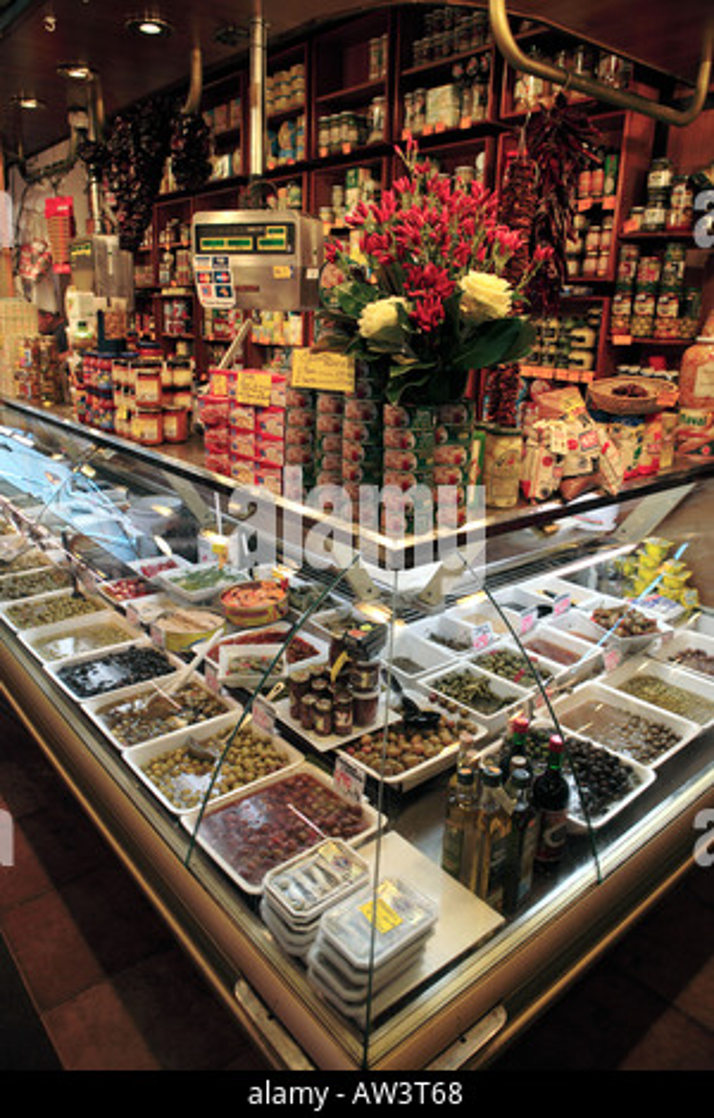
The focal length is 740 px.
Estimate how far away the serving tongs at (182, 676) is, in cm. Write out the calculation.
Edges: (220, 628), (154, 708)
Actual span: about 36.3 cm
Apparent span = sqrt((220 - 154)^2 + (708 - 628)^2) = 104 px
Distance from the camera = focal length * actual span / apparent span = 740 * 36.3 / 104 = 258.3 cm
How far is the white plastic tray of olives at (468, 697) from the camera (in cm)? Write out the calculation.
Edges: (428, 678), (507, 722)
Actual span: about 27.8 cm
Apparent span = sqrt((507 - 428)^2 + (722 - 678)^2) = 90 px
Distance from the camera = focal length * actual span / apparent span = 740 * 27.8 / 90 = 228.6 cm
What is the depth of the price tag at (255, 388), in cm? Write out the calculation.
Edges: (253, 369), (253, 406)
Actual span: about 10.4 cm
Apparent span = 406 - 369 = 37 px
Distance from the camera = focal length * actual span / apparent span = 740 * 10.4 / 37 = 208.0 cm
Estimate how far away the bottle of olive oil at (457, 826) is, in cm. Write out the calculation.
Edges: (465, 764), (458, 881)
Actual span: about 27.4 cm
Apparent span = sqrt((465 - 458)^2 + (881 - 764)^2) = 117 px
Distance from the camera = focal length * actual span / apparent span = 740 * 27.4 / 117 = 173.3 cm
